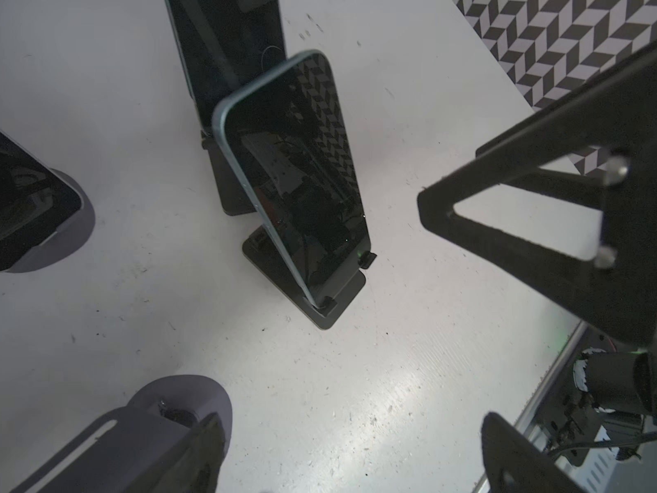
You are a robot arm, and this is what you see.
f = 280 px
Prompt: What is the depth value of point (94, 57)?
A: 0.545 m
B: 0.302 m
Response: B

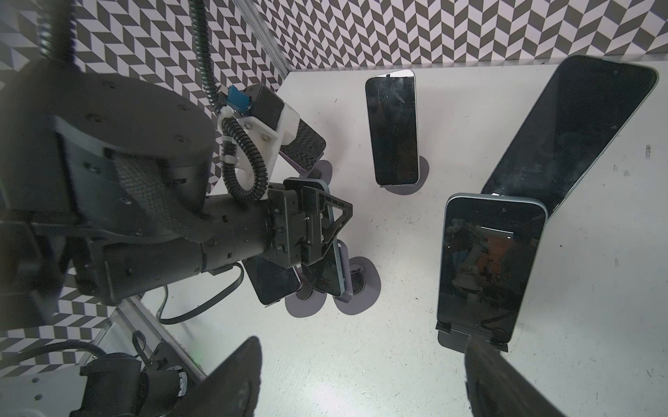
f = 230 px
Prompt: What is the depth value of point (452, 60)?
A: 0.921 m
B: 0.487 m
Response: B

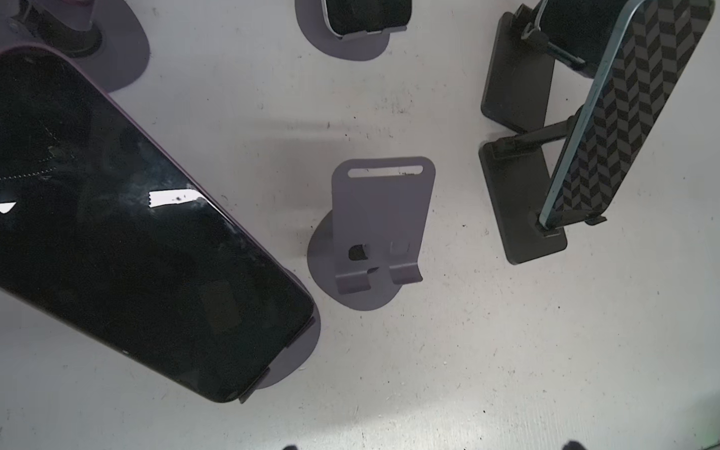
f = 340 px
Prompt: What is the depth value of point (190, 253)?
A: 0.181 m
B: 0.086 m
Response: A

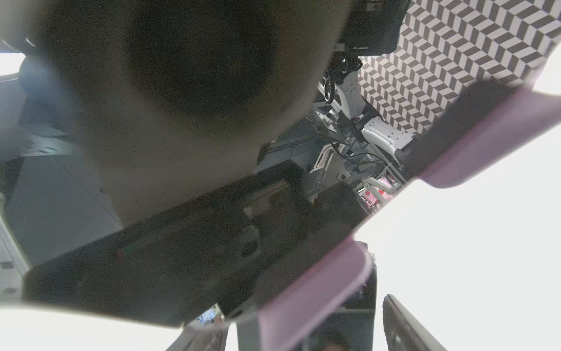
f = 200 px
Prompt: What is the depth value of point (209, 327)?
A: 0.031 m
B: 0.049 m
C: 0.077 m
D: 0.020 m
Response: C

